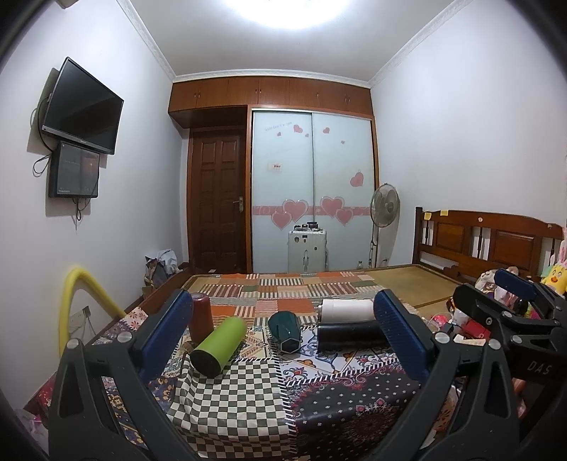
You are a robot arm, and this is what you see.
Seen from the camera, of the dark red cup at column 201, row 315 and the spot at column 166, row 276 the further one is the spot at column 166, row 276.
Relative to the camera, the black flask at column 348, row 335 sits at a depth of 16 inches.
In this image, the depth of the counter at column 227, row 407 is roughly 10 inches.
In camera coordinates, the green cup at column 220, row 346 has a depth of 14 inches.
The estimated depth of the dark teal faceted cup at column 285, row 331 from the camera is 16 inches.
